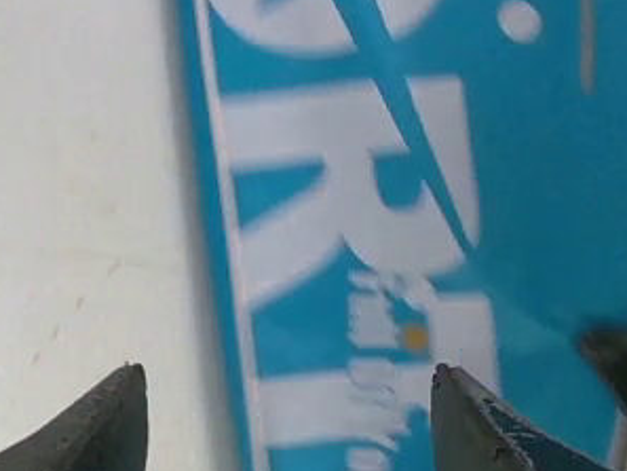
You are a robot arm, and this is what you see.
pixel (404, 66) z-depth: 13.5 inches
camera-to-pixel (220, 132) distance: 13.5 inches
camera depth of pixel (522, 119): 13.3 inches
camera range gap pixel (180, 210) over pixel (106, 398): 8.9 inches
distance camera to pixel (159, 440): 13.5 inches
